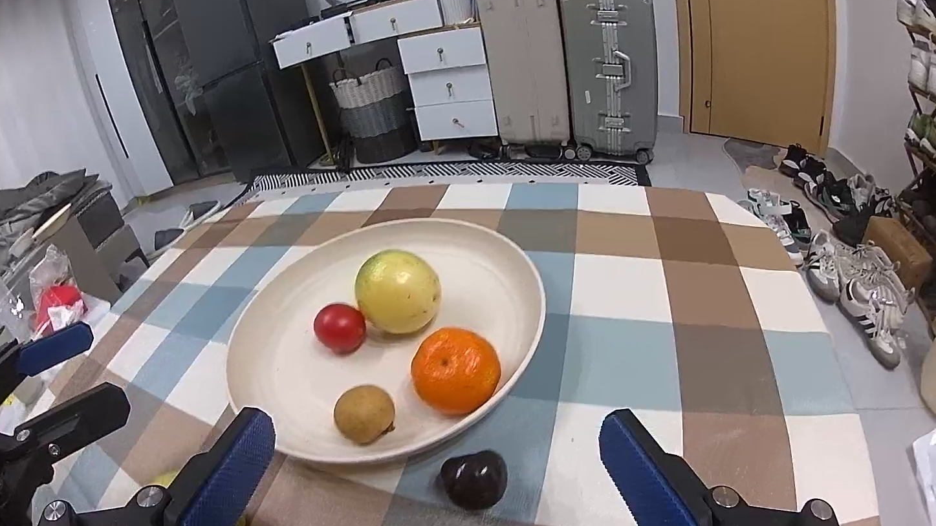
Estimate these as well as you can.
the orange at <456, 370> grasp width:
4.0 cm.
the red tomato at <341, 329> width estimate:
3.2 cm.
